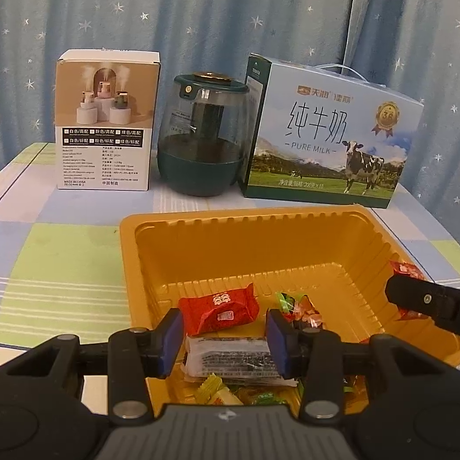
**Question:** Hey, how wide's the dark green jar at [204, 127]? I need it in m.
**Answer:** 0.118 m

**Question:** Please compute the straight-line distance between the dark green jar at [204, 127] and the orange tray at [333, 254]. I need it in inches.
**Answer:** 8.9 in

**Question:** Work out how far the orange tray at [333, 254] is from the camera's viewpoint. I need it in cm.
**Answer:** 36.5 cm

